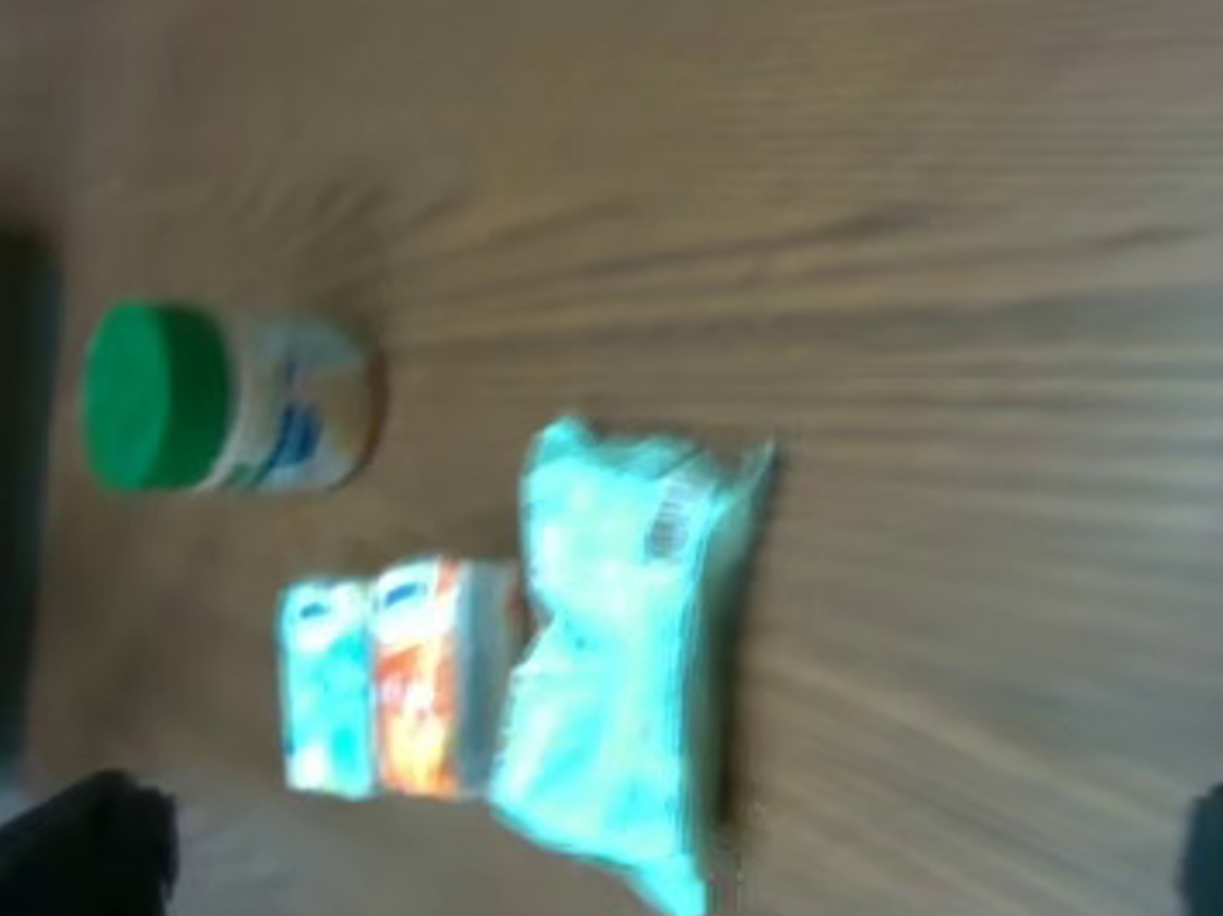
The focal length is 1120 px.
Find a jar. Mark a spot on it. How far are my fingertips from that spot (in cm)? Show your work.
Where the fingertips would meet: pixel (697, 835), depth ≈ 9.5 cm
Jar: pixel (232, 401), depth ≈ 37.7 cm
Ahead = object depth − fingertip depth = 37.7 − 9.5 = 28.2 cm
Right of the fingertips ≈ -15.7 cm
Down from the fingertips ≈ -4.3 cm
Straight-line distance = √(ahead² + right² + down²) = √(28.2² + (-15.7)² + (-4.3)²) = 32.6 cm
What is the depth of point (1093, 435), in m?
0.251
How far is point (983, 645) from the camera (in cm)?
26.7
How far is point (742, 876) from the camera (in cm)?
31.0
